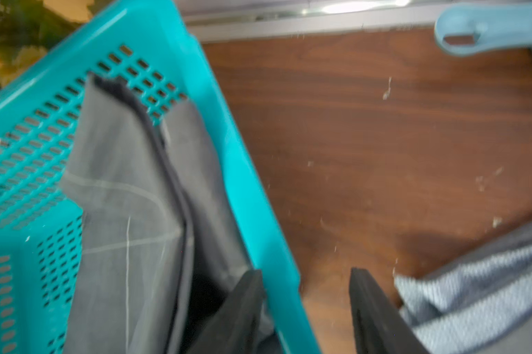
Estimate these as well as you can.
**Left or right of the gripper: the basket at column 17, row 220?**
left

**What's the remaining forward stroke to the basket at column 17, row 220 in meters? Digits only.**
0.114

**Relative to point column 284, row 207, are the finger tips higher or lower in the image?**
lower

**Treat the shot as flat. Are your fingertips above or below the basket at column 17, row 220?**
below

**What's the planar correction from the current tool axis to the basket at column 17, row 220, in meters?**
left 0.275 and down 0.074

